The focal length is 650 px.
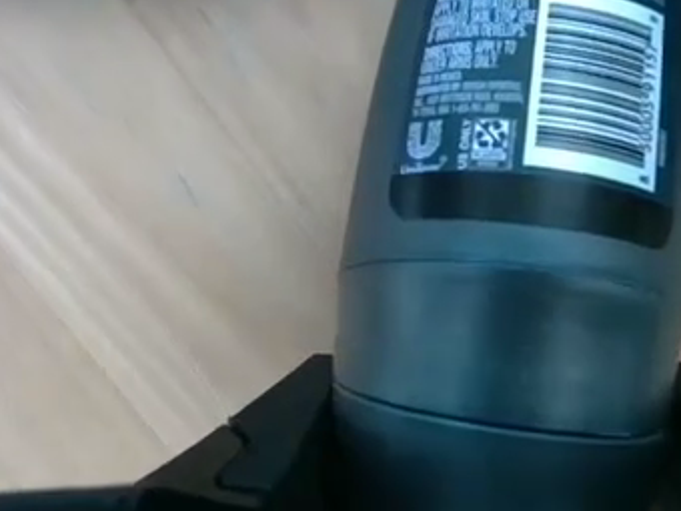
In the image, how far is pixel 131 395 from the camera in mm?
125

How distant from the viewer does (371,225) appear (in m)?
0.080

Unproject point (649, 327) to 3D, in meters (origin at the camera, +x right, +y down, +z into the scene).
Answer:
(0.036, 0.008, 0.071)

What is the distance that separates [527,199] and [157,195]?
0.228 ft

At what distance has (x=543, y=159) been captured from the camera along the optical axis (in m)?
0.070

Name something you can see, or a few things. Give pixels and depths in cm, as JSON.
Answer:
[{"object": "dark grey mini bottle", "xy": [527, 187], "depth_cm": 7.0}]

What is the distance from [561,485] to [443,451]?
1.3cm

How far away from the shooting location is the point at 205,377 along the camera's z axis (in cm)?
12.1

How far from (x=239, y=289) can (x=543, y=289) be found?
0.062 meters

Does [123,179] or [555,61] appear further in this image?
[123,179]

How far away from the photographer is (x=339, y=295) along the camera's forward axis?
3.42 inches

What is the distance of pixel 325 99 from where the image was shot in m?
0.107

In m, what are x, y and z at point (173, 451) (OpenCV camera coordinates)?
(-0.031, 0.036, 0.126)

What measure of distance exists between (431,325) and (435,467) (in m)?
0.016

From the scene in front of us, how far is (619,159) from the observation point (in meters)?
0.070

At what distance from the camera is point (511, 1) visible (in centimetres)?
7.4

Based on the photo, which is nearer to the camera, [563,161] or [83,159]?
[563,161]
